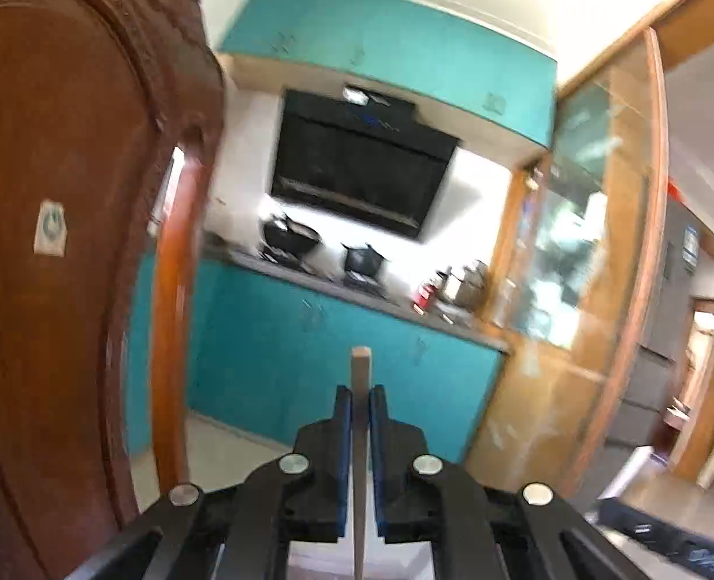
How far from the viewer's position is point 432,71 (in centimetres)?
147.7

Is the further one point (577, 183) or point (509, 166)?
point (509, 166)

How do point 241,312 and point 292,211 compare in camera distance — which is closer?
point 241,312

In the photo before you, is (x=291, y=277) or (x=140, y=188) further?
(x=291, y=277)

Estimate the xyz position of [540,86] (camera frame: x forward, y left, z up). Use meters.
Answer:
(1.487, -0.975, 1.099)

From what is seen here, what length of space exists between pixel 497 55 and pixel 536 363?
1.554 metres

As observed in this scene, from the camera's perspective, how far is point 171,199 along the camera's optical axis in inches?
10.96

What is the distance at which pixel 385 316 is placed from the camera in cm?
142.8

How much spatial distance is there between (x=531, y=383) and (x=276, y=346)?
101.9 cm

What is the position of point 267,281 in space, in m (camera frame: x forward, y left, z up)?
(1.422, 0.364, 0.036)

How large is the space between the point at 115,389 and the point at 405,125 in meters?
1.629

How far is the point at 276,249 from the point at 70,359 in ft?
4.898

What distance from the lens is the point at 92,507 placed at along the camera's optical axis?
0.483 feet

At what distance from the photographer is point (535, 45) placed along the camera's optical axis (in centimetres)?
148.0

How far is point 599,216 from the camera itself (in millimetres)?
1022

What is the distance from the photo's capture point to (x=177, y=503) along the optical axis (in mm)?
63

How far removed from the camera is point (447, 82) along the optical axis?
1.480 m
